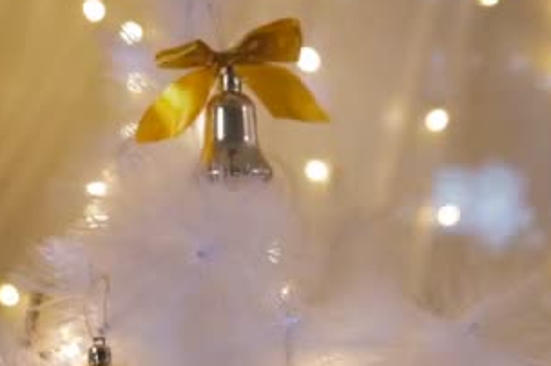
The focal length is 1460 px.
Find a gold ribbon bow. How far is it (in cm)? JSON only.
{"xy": [247, 69], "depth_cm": 66.5}
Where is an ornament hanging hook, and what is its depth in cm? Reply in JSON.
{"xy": [104, 307], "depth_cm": 60.7}
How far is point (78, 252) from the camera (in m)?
0.605
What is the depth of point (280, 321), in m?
0.598
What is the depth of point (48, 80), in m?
0.761
